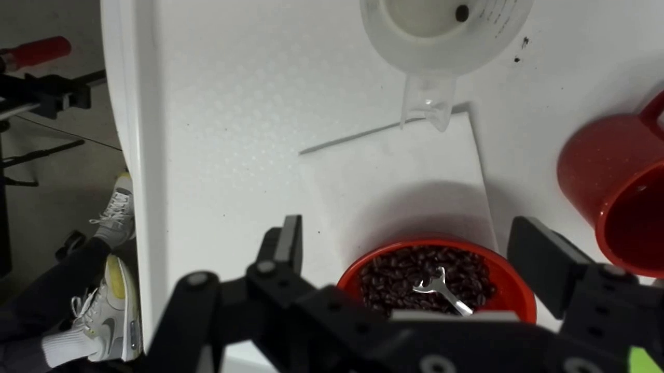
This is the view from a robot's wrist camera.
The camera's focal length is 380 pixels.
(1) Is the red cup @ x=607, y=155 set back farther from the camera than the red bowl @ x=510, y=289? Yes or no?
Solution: No
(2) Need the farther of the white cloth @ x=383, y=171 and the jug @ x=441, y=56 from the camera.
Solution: The white cloth
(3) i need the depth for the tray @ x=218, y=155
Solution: Around 343 mm
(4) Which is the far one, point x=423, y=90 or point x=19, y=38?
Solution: Point x=19, y=38
